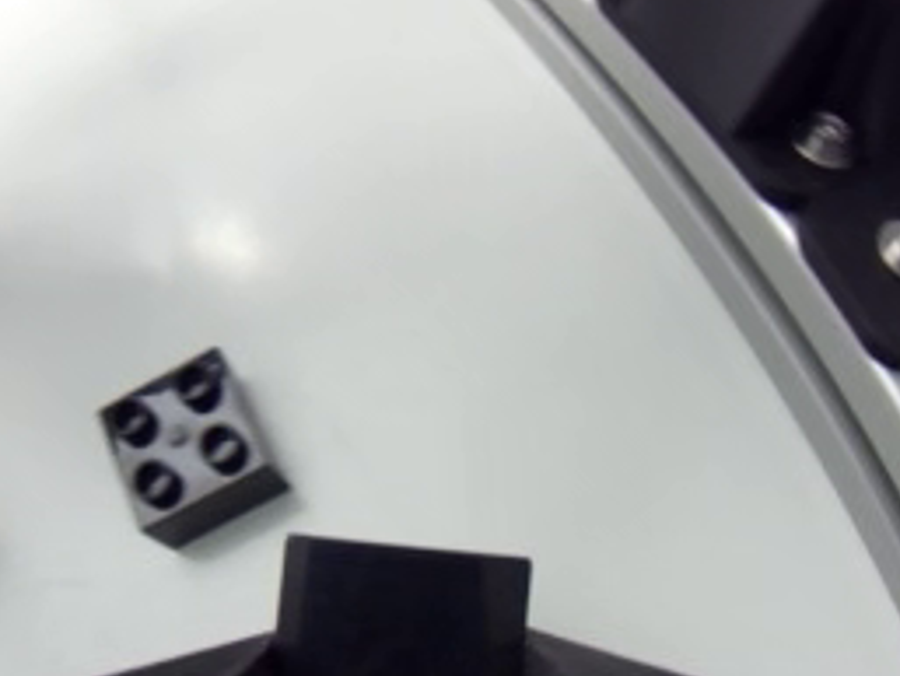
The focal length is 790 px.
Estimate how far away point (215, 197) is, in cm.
20.8
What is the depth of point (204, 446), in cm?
16.4
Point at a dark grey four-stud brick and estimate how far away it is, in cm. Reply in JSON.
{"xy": [194, 443], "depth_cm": 16.4}
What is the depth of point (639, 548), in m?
0.165
